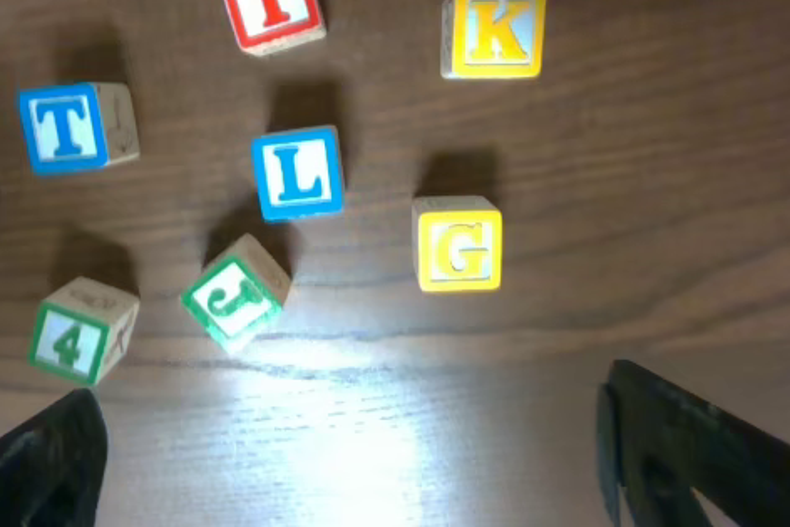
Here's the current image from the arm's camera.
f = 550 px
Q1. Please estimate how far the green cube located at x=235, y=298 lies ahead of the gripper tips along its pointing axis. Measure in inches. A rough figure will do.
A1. The green cube located at x=235, y=298: 4 inches.

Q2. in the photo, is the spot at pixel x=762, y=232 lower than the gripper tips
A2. No.

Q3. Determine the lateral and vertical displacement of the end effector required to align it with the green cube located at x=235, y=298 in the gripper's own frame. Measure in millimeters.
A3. Shift 40 millimeters to the left and 42 millimeters down.

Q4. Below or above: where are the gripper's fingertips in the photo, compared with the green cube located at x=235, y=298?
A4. The gripper's fingertips appear below the green cube located at x=235, y=298 in the photo.

